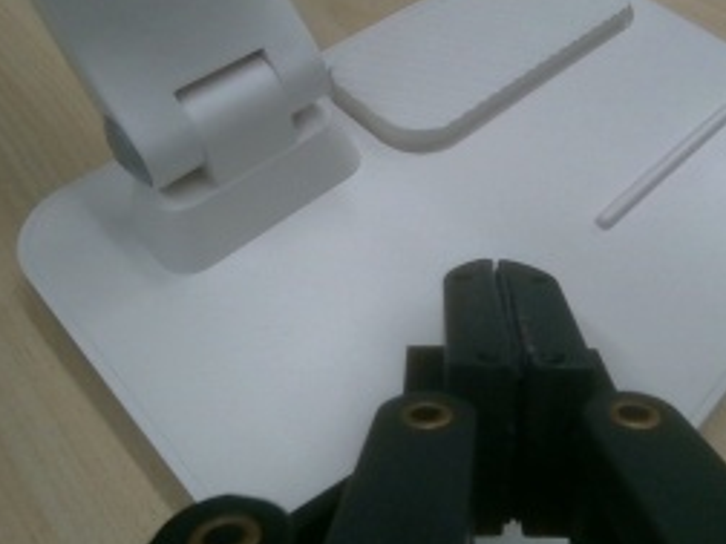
<question>Which one's further back, pixel (145, 355) or pixel (401, 413)?</question>
<answer>Pixel (145, 355)</answer>
<question>Which one's further back, pixel (122, 113) or pixel (606, 243)?</question>
<answer>Pixel (606, 243)</answer>
<question>What's the distance from my viewpoint to pixel (358, 211)?</question>
<answer>13 centimeters</answer>
<question>I want to know how far pixel (606, 243) is from pixel (145, 355).</question>
<answer>9 centimeters</answer>
